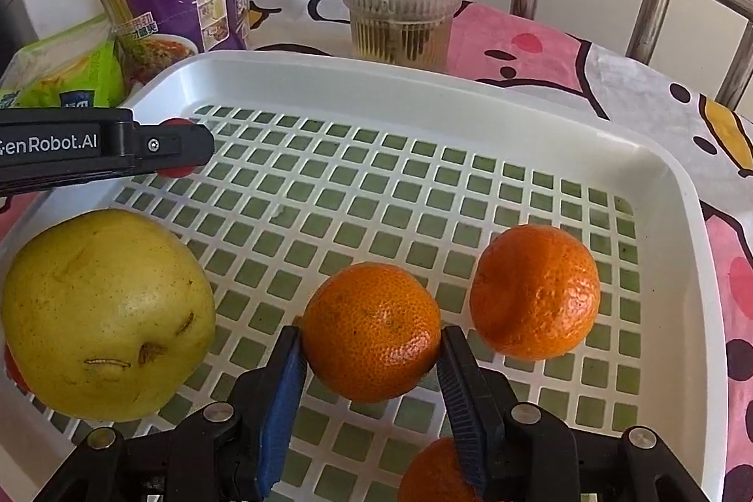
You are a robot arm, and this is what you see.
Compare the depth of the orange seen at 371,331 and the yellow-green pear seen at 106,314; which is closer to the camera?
The yellow-green pear
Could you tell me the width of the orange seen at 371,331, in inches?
About 1.6 inches
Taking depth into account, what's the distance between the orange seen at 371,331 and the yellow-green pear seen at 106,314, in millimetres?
About 69 millimetres
